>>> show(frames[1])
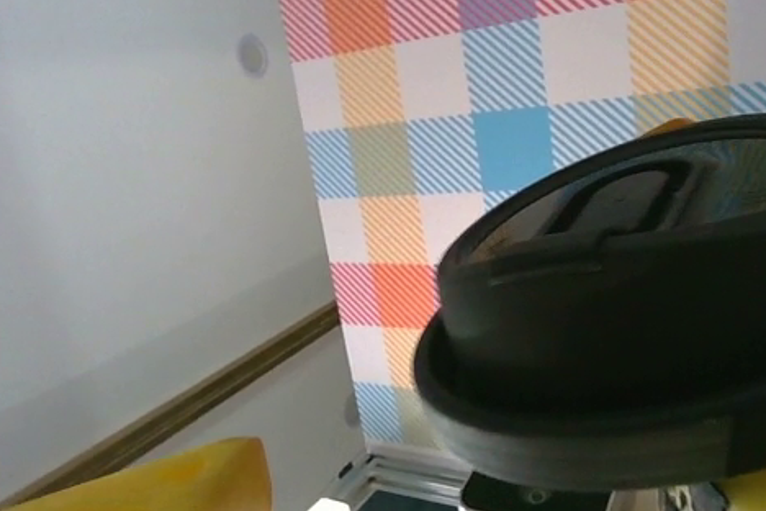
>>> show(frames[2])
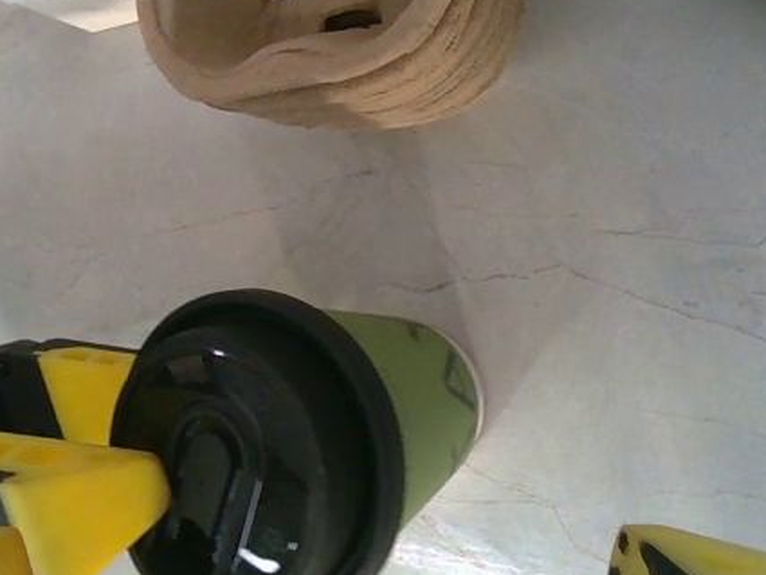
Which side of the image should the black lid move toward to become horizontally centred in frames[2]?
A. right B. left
A. right
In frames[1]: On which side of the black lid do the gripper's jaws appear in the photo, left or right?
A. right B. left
B. left
